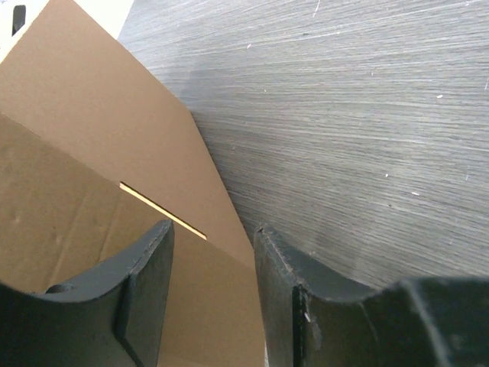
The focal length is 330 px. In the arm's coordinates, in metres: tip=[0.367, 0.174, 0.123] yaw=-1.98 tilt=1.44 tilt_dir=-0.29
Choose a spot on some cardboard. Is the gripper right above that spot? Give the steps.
Cardboard: at (18, 212)
Going straight down, the gripper lands at: (326, 274)
Error right in the image ≈ -0.026 m
Error up in the image ≈ -0.009 m (as if seen from straight overhead; perspective puts the point's pixel above the landing spot)
Image right, in the arm's axes = (cos(yaw), sin(yaw)) = (cos(-1.98), sin(-1.98)) = (-0.398, -0.917)
Image up, in the arm's axes = (-sin(yaw), cos(yaw)) = (0.917, -0.398)
Move = error right * image right + error up * image up = -0.026 * (-0.398, -0.917) + (-0.009) * (0.917, -0.398) = (0.002, 0.027) m
Target = tip + move = (0.367, 0.174) + (0.002, 0.027) = (0.369, 0.201) m
Length of the move = sqrt(0.002^2 + 0.027^2) = 0.027 m
Lined up (within 0.02 m)? 0.027 >= 0.02, so no
